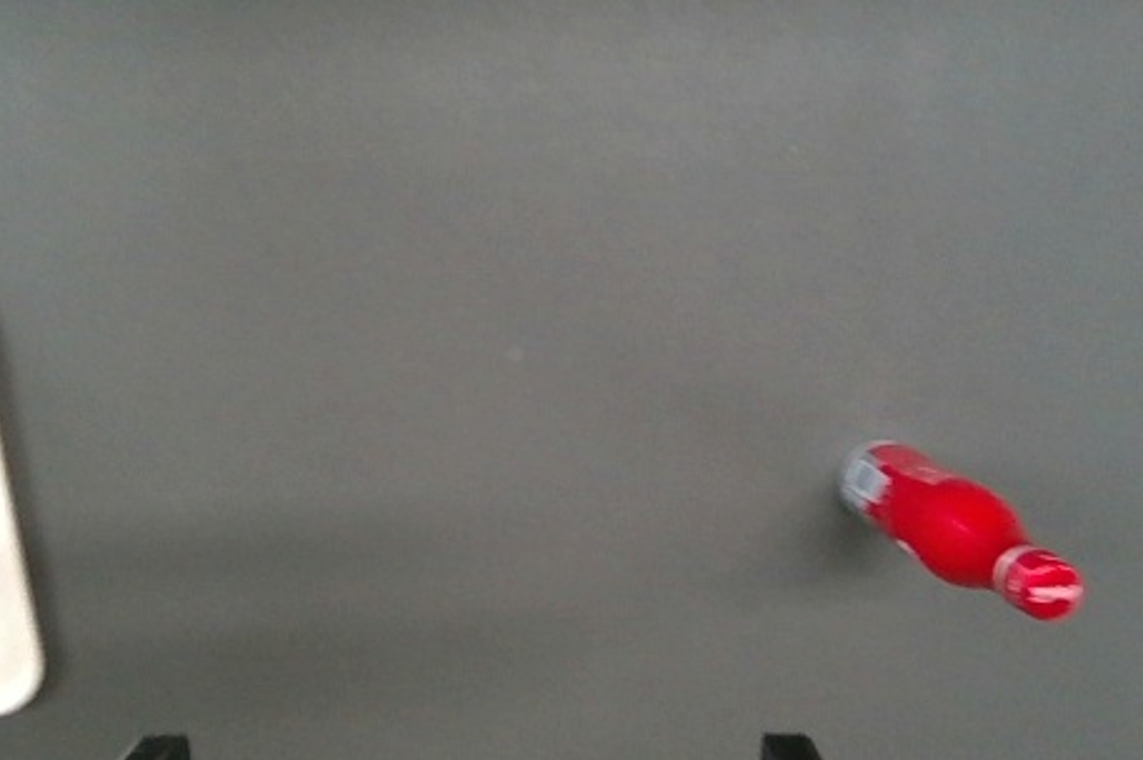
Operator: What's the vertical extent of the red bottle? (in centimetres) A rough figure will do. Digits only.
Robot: 19
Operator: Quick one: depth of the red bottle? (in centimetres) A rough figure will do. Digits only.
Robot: 45
